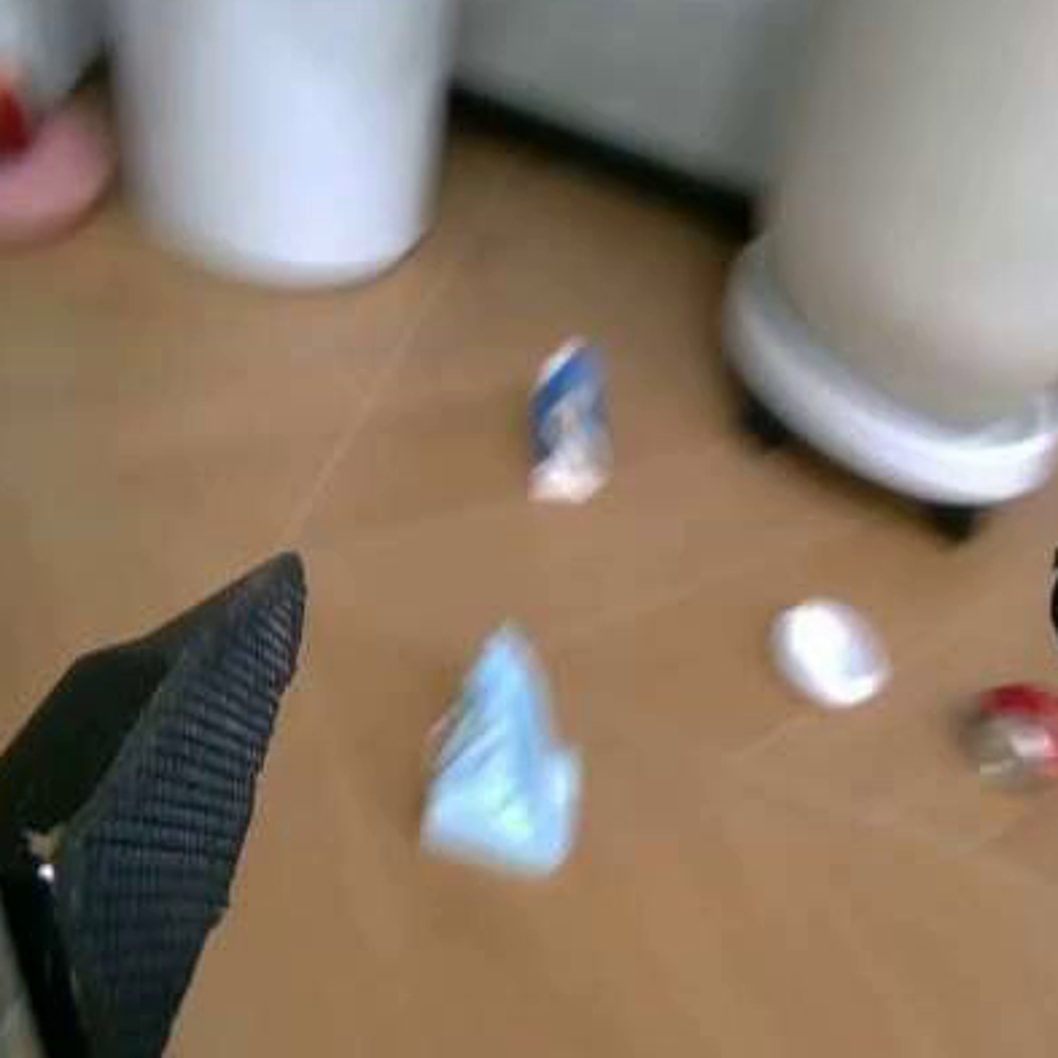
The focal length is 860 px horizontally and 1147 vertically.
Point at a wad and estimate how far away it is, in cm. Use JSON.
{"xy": [504, 760], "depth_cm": 60.0}
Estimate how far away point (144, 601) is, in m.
0.654
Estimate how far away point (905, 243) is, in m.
0.800
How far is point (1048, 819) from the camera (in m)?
0.743
